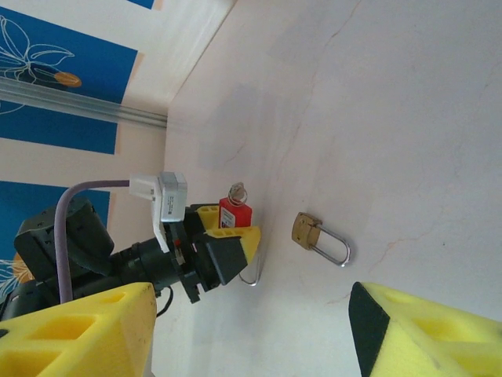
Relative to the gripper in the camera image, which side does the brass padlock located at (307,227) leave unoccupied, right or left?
left
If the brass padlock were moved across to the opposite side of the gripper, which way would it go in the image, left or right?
left
